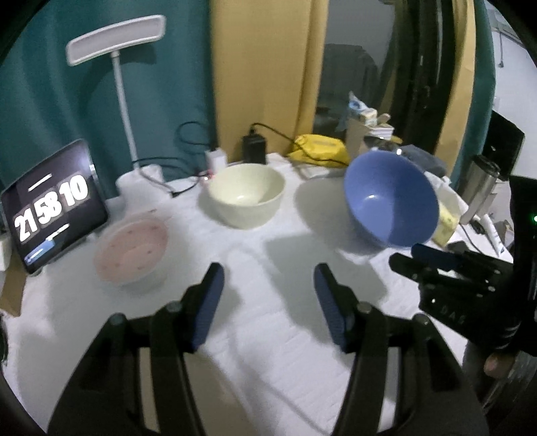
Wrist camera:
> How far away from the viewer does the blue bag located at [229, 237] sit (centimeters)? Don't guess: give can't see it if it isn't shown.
can't see it
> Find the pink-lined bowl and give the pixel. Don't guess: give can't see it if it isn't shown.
[133, 253]
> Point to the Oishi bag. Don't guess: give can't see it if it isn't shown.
can't see it
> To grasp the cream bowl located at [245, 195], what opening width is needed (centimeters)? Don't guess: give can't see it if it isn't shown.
11.1 cm
